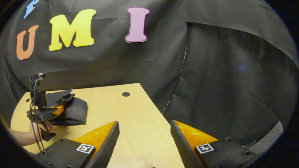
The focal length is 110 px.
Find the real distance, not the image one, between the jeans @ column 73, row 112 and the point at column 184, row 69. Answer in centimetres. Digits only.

93.0

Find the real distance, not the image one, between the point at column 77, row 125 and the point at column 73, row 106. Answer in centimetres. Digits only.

11.3

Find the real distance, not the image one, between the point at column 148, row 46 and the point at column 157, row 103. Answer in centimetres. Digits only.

66.6

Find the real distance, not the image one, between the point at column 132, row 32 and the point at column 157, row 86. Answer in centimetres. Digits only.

56.6

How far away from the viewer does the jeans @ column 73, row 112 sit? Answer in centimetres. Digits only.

39.9

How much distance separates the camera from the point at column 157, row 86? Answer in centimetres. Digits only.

95.1

